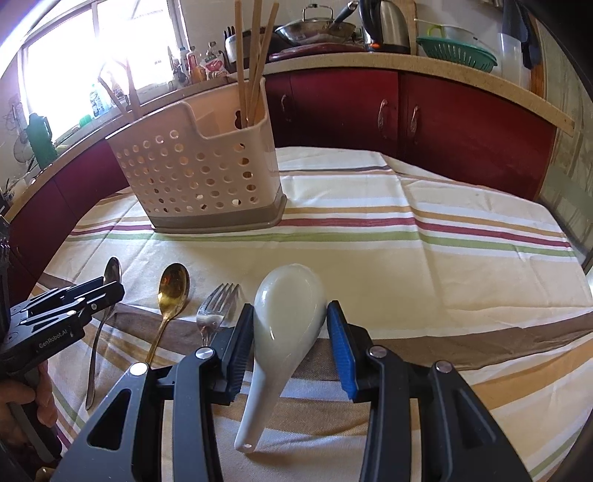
far object the spot at (386, 272) vs the spot at (340, 101)	The spot at (340, 101)
far object the spot at (172, 334) vs the spot at (192, 73)	The spot at (192, 73)
far object the spot at (330, 379) vs the spot at (344, 169)	The spot at (344, 169)
camera depth of the spot at (267, 303)	113 mm
the spot at (172, 334) → the spot at (267, 303) length	108 mm
